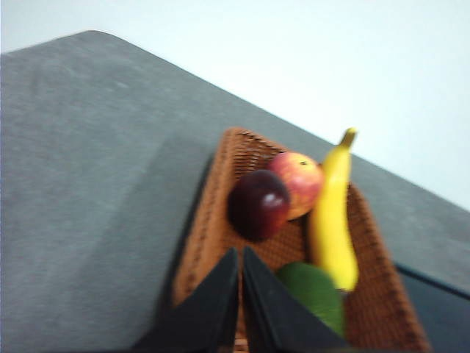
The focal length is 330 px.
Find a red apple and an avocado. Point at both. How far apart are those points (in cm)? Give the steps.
Red apple: at (298, 182), depth ≈ 35.4 cm
Avocado: at (318, 293), depth ≈ 23.9 cm
Gap across the image ≈ 7.7 cm
Depth gap = 35.4 - 23.9 = 11.5 cm
Straight-line distance = √(gap across the image² + depth gap²) = √(7.7² + 11.5²) = 13.8 cm
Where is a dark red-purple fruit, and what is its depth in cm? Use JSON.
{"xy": [258, 204], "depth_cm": 30.8}
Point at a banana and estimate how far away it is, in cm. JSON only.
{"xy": [333, 213], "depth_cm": 36.6}
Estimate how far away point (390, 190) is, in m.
0.691
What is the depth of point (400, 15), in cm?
61.1
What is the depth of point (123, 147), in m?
0.370
